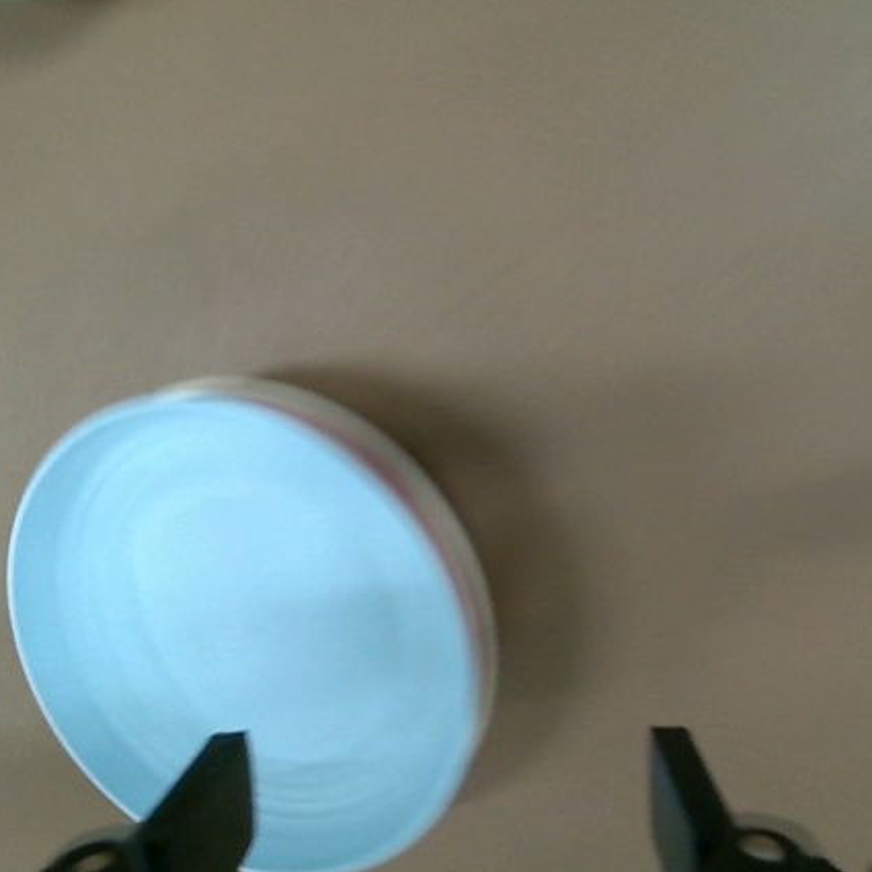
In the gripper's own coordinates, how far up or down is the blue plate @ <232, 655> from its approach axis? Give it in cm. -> Down by 3.0 cm
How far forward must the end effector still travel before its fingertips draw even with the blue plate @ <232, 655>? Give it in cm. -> 14.0 cm
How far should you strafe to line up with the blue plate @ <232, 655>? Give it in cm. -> Left by 9.2 cm
